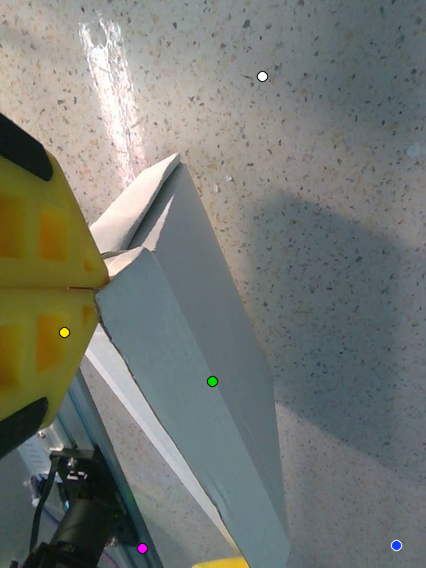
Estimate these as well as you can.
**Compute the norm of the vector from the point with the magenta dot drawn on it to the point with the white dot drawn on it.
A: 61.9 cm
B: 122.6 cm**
A

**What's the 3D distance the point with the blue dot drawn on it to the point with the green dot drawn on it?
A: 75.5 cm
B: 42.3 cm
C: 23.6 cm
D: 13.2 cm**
B

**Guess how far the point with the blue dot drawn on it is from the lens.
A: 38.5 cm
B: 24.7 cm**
A

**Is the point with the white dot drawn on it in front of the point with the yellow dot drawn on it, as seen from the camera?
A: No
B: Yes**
A

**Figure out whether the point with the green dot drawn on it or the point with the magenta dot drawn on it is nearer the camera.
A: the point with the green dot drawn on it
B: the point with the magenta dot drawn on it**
A

